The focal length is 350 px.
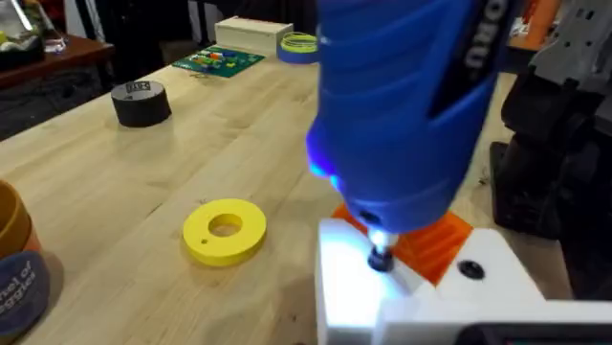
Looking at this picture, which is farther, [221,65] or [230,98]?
[221,65]

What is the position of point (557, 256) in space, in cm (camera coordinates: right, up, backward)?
(27.8, -8.8, -38.2)

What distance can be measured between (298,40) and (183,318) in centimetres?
78.2

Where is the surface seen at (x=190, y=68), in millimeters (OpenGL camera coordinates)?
(-266, 253, -821)

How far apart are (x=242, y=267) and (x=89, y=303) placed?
0.141 meters

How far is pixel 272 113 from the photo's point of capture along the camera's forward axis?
0.642 meters

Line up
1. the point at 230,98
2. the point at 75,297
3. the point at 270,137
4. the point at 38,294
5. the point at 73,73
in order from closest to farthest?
the point at 38,294
the point at 75,297
the point at 270,137
the point at 230,98
the point at 73,73

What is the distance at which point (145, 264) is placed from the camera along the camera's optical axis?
1.167 feet

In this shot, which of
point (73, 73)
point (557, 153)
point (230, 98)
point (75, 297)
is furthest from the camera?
point (73, 73)

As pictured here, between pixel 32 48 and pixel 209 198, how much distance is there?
43.86 inches

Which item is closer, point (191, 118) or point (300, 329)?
point (300, 329)

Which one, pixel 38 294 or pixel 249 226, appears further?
pixel 249 226

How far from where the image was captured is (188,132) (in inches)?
22.78

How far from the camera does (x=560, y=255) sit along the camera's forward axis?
0.383 metres

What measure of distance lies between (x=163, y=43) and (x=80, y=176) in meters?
1.740

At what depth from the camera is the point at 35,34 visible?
124.9cm

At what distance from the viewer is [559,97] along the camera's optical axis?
0.347 meters

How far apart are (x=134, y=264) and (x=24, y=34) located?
4.508ft

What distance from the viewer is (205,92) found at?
0.712m

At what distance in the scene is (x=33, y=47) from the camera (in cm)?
113.3

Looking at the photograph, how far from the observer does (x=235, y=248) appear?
0.357 metres

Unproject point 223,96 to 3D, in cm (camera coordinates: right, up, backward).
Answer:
(-16.1, 16.0, -70.1)

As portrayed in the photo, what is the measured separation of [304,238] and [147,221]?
18.4cm
